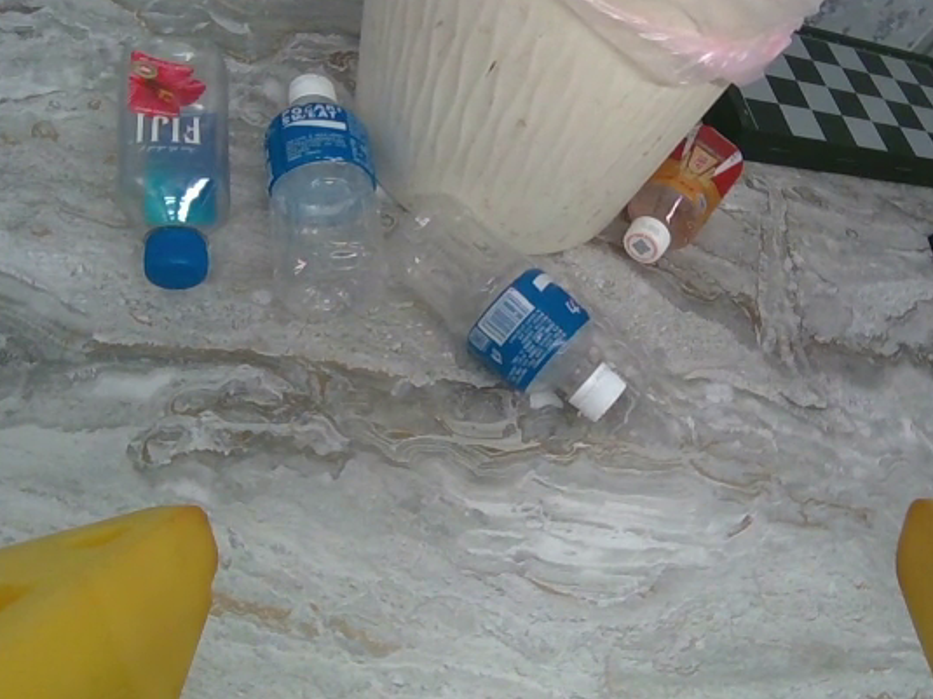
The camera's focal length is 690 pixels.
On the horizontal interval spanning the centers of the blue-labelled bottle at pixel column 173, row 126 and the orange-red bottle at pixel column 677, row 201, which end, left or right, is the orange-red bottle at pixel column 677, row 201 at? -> right
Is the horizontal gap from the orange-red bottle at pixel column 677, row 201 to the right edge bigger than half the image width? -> no
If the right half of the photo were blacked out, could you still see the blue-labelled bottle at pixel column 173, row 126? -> yes
